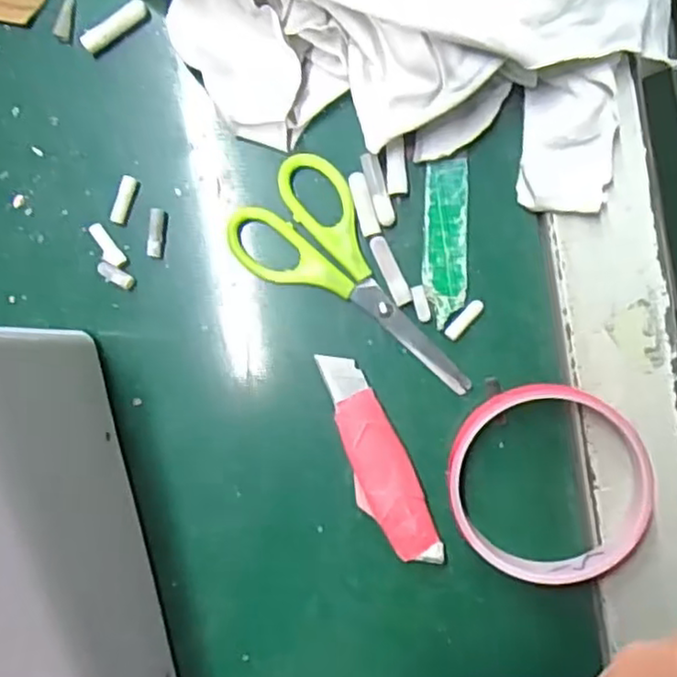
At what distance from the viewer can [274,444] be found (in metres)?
0.325

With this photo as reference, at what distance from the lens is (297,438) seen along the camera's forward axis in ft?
1.062

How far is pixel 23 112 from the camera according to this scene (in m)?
0.333

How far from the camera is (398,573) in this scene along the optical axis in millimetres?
318

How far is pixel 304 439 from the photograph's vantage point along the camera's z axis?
1.060 feet

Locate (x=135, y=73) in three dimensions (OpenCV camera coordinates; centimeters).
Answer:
(-9.6, -12.5, 33.2)

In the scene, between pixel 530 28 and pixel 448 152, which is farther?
pixel 448 152

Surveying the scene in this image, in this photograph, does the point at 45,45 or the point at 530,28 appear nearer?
the point at 530,28

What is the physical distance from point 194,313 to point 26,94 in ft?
0.433

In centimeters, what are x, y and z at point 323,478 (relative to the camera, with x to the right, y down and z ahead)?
(-0.7, 6.4, 32.2)

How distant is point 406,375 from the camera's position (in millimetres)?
322

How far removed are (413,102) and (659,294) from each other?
0.138m

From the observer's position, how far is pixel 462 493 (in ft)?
1.054

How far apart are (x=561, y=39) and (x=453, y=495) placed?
19.6 centimetres

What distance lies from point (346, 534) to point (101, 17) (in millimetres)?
267

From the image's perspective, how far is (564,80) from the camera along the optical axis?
0.304 m

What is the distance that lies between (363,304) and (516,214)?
0.082m

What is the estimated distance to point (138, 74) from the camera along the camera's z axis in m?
0.332

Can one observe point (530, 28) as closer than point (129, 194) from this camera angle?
Yes

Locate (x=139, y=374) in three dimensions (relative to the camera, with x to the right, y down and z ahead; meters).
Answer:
(-0.094, 0.017, 0.333)

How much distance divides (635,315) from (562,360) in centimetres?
3.7
